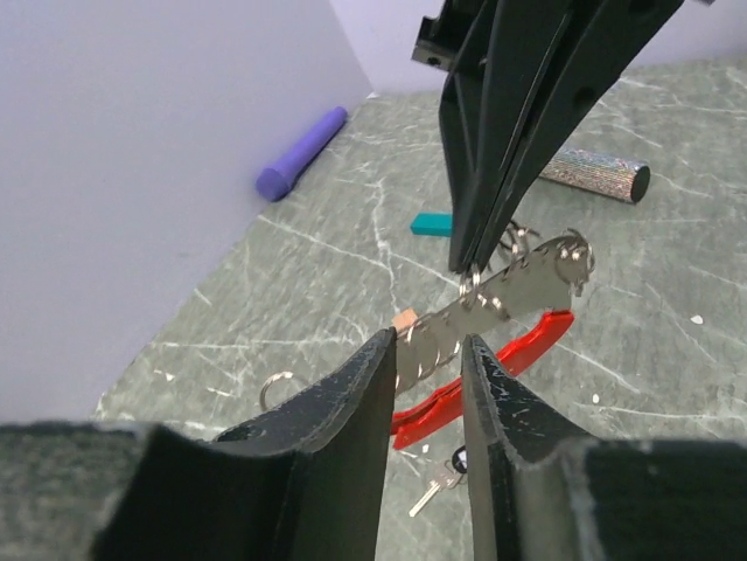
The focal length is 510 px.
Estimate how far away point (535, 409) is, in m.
0.090
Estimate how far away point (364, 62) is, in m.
0.939
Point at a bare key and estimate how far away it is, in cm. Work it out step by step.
Pixel: (445, 479)
Edges: (409, 514), (453, 470)
Apparent size = sqrt((453 - 409)^2 + (514 - 470)^2) = 62 px
Physical size: about 4.7 cm
Distance from the camera = focal length * physical size / apparent size = 510 * 4.7 / 62 = 38.7 cm
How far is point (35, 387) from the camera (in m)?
0.562
